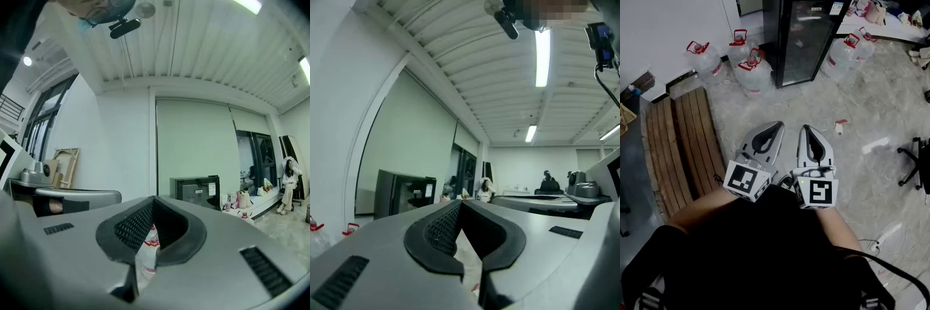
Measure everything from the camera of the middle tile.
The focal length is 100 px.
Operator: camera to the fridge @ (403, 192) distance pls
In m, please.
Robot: Approximately 0.601 metres
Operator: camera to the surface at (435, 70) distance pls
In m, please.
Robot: Approximately 1.447 metres
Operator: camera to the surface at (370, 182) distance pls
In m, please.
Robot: Approximately 0.867 metres
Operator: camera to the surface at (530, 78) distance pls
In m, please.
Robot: Approximately 1.458 metres
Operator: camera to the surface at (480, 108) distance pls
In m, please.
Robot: Approximately 2.715 metres
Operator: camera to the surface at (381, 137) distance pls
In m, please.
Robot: Approximately 1.011 metres
